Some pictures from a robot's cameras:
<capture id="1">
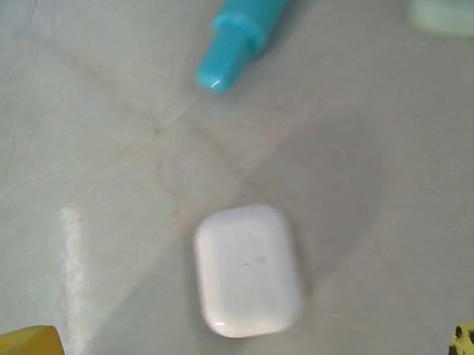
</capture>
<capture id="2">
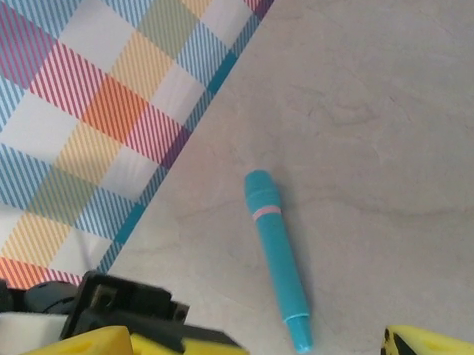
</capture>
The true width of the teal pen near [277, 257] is 0.03 metres.
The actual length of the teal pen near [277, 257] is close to 0.24 metres.
